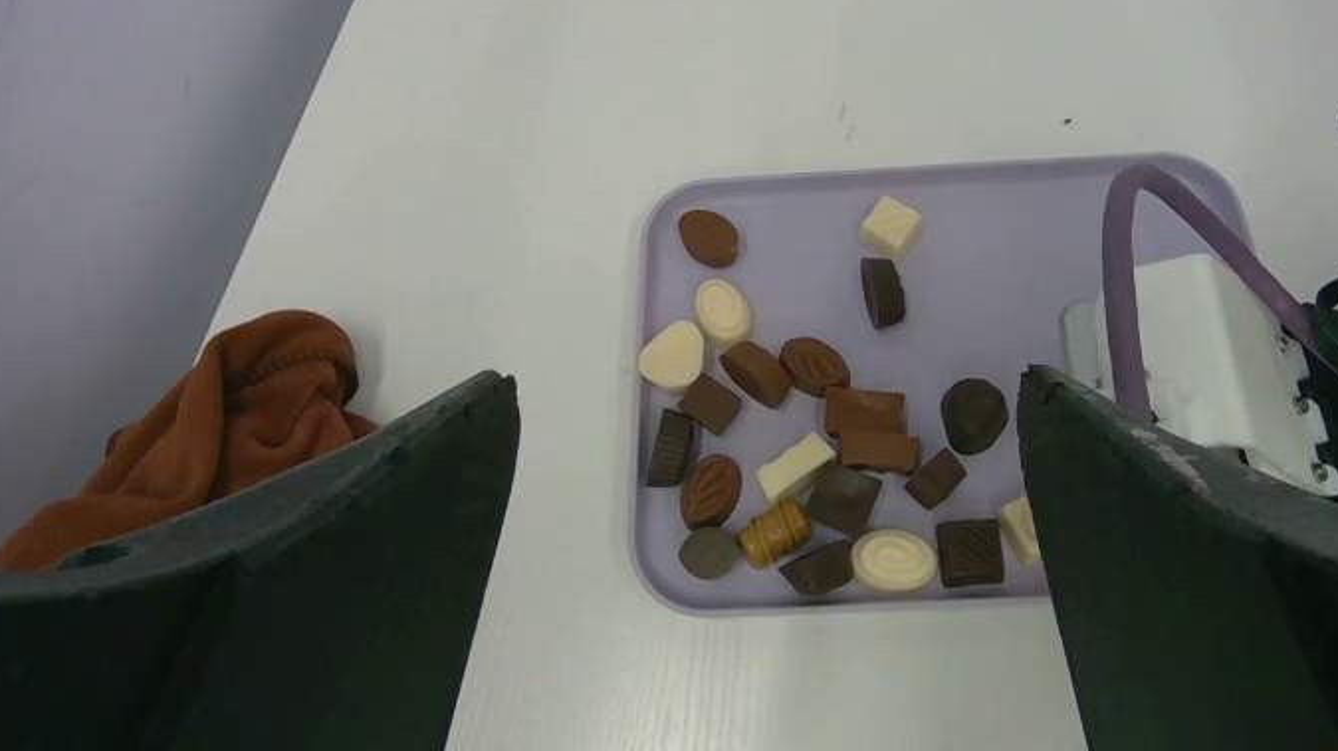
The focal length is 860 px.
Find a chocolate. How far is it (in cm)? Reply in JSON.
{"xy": [970, 405], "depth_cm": 38.9}
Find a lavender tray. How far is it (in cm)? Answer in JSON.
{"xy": [1000, 266], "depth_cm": 43.4}
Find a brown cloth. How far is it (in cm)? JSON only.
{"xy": [252, 415], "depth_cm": 36.9}
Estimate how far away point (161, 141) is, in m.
0.456
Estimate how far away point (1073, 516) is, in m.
0.120
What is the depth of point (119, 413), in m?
0.435
